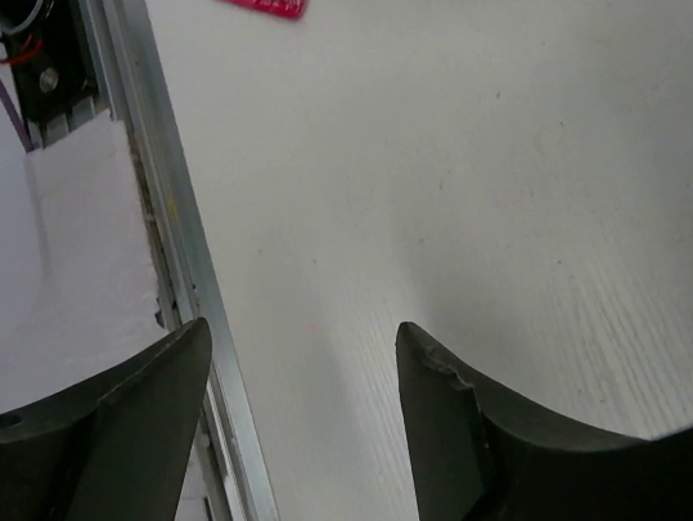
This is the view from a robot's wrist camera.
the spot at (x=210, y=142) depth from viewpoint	0.342 metres
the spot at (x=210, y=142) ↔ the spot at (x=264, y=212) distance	0.068 metres
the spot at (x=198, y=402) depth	0.138 metres
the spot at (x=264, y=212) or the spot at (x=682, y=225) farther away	the spot at (x=264, y=212)
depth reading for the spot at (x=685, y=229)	0.243 metres
